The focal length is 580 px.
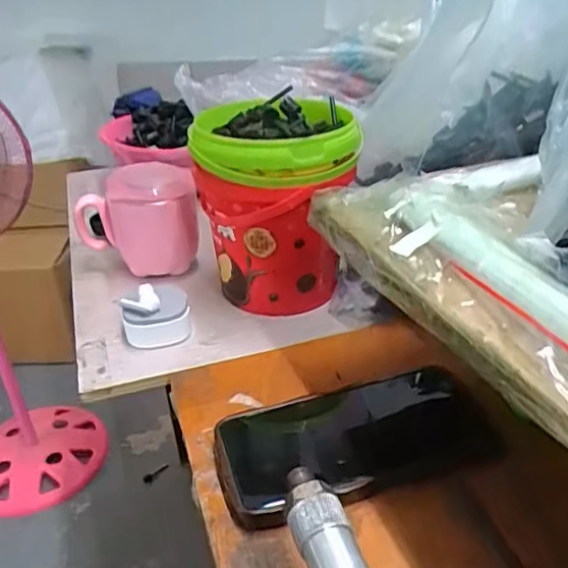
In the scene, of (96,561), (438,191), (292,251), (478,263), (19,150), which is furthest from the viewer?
(96,561)

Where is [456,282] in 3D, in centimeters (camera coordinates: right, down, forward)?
(7.9, -0.1, 26.2)

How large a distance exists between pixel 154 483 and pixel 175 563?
19.7cm

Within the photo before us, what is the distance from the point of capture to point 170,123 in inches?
27.42

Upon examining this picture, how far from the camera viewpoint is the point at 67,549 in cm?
111.4

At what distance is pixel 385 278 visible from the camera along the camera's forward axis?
0.29 meters

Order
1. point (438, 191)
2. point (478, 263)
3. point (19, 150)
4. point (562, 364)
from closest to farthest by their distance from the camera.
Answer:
point (562, 364) → point (478, 263) → point (438, 191) → point (19, 150)

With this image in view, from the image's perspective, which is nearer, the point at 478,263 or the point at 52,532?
the point at 478,263

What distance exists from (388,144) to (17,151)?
65.4cm

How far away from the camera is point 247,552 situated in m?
0.30

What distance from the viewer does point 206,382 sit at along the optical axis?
1.449 feet

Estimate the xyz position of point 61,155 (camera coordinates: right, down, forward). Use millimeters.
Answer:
(-585, -338, 1512)

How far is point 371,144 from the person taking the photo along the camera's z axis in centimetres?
51.4

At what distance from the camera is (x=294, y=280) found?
1.554 ft

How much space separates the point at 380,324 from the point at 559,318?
0.26 meters

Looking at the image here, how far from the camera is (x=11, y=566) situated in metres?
1.08

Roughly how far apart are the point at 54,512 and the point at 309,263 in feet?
3.27

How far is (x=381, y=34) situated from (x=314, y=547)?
64.1cm

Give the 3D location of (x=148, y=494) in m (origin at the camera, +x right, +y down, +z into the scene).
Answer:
(-0.287, 0.444, 1.216)

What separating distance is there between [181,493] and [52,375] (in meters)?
0.62

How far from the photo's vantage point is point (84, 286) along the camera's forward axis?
545mm

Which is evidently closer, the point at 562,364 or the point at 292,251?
the point at 562,364

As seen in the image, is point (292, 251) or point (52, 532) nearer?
point (292, 251)
